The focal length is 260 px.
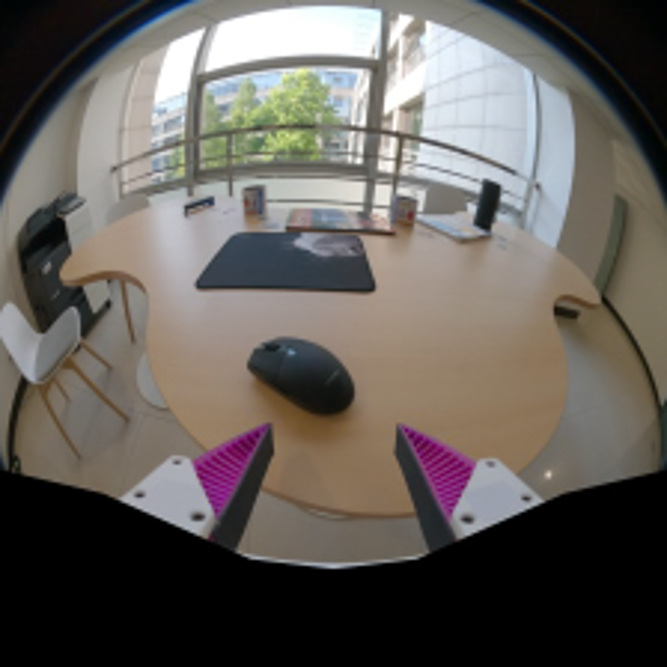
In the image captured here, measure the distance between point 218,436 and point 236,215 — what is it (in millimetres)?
683

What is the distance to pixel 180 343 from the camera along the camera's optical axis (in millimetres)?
281

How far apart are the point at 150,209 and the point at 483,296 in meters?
1.358

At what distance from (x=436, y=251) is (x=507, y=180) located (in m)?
2.091

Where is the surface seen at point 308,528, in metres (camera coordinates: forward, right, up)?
(0.694, -0.088, -0.666)

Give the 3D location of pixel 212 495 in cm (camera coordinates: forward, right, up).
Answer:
(7.6, -4.6, -6.2)

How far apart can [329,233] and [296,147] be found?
160.2 cm

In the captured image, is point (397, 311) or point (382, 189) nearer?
point (397, 311)

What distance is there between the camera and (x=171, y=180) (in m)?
1.674

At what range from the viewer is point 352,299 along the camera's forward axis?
376mm

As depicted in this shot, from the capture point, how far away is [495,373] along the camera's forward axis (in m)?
0.279

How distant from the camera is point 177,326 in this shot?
304mm

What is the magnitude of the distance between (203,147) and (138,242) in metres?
1.692

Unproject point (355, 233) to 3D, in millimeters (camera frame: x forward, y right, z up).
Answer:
(589, 52, 235)

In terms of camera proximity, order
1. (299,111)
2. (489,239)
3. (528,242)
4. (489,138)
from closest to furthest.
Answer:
(489,239), (528,242), (299,111), (489,138)

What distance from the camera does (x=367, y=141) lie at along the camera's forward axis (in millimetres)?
1567

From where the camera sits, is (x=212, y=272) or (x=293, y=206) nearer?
(x=212, y=272)

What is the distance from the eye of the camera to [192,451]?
85.9cm

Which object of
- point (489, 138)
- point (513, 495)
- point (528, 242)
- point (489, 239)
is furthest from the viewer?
point (489, 138)

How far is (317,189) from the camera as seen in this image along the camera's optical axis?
183.1cm

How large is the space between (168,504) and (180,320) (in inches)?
12.02

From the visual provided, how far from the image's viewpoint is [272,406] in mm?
232

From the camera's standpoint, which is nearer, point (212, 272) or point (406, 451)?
point (406, 451)
